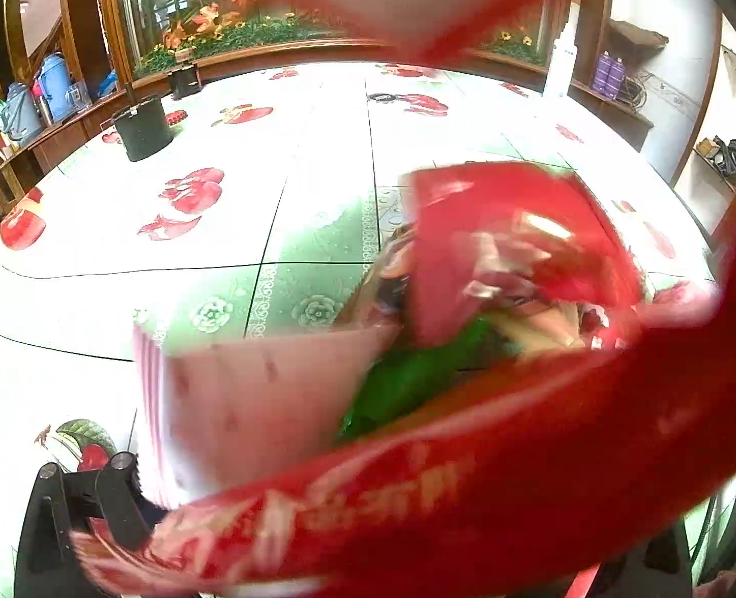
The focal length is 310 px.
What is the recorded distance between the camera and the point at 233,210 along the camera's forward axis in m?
0.181

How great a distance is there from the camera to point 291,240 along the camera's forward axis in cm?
16.4

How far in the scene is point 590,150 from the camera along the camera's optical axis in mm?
294

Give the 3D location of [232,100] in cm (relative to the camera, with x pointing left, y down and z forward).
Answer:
(18.0, -27.2, 33.6)

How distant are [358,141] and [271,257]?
14.6cm

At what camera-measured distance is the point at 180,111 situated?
326mm

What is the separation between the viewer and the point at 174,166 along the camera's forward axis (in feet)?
0.734

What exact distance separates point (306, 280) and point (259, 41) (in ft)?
4.030

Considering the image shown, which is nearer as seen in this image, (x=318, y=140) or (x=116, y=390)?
(x=116, y=390)

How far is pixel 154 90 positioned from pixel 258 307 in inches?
53.55

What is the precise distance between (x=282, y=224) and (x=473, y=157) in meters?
0.168

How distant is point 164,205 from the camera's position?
0.187 meters

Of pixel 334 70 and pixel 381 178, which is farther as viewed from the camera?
pixel 334 70

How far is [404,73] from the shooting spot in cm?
40.8

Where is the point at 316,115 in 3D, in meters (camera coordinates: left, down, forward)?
(0.051, -0.189, 0.280)

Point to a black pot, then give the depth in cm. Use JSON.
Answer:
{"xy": [142, 127], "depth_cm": 22.1}

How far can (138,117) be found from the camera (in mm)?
210

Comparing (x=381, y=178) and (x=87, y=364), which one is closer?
(x=87, y=364)
